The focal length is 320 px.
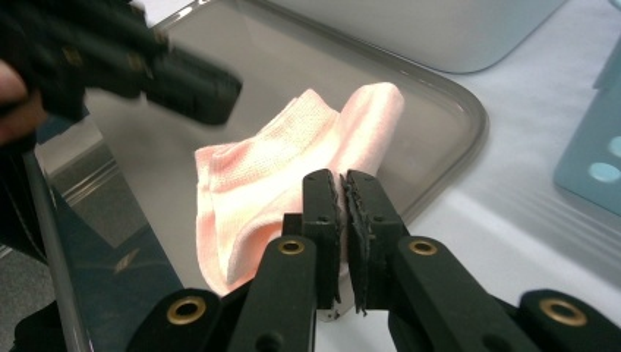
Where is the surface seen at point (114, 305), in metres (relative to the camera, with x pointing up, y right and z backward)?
(-0.064, -0.097, -0.157)

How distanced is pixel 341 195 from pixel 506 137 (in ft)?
0.367

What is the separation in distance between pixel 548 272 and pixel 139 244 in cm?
19.5

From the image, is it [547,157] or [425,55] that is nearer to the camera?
[547,157]

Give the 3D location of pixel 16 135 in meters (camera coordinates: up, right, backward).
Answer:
(0.021, -0.151, -0.163)

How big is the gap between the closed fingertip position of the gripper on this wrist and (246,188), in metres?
0.039

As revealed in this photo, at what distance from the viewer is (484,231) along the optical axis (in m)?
0.138

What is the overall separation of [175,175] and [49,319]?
19.5cm

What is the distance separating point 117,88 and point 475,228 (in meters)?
0.168

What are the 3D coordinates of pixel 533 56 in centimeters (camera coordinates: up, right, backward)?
(7.1, 13.4, -18.7)

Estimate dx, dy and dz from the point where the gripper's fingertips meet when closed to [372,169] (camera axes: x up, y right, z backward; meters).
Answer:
(0.011, 0.014, -0.003)

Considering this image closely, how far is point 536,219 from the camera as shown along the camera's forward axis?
13.5cm

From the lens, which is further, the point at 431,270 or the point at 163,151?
the point at 163,151

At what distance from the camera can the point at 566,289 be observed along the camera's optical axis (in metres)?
0.119

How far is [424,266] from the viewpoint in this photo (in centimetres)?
6.1

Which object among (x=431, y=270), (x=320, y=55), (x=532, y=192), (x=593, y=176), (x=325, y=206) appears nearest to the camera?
(x=431, y=270)

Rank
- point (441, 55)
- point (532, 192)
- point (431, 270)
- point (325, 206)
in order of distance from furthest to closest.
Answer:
1. point (441, 55)
2. point (532, 192)
3. point (325, 206)
4. point (431, 270)

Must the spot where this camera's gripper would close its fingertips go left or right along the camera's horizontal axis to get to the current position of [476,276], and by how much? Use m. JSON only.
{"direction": "right", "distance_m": 0.059}

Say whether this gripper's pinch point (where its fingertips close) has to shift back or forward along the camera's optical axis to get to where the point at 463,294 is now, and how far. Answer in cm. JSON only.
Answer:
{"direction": "back", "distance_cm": 5.8}

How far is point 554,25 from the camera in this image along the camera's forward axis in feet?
0.649

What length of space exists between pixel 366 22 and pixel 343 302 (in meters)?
0.174

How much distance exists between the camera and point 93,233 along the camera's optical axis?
0.187 metres

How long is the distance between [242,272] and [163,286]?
7.1 cm

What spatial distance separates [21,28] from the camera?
120mm

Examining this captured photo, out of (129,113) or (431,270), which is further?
(129,113)

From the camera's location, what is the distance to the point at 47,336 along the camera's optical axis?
0.250m

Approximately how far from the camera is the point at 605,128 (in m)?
0.107
